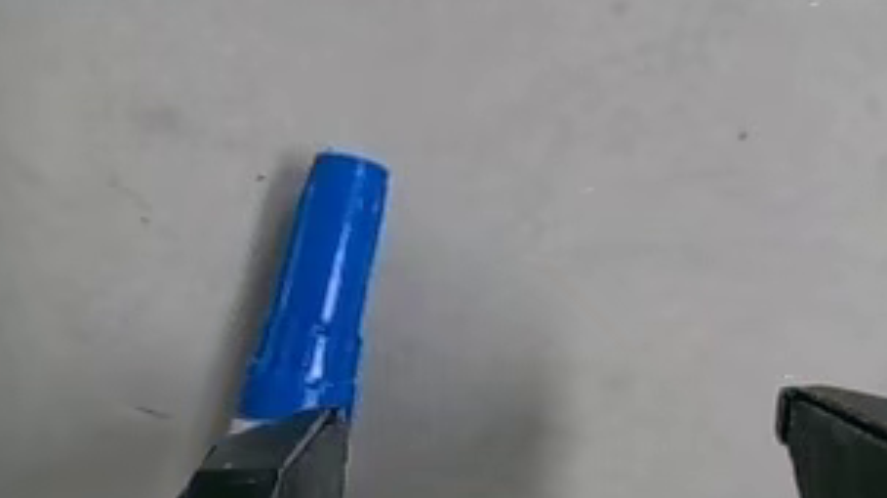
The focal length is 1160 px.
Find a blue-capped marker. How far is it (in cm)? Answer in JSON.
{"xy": [317, 288], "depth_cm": 13.1}
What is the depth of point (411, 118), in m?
0.139
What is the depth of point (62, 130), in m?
0.136
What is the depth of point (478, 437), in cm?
13.7
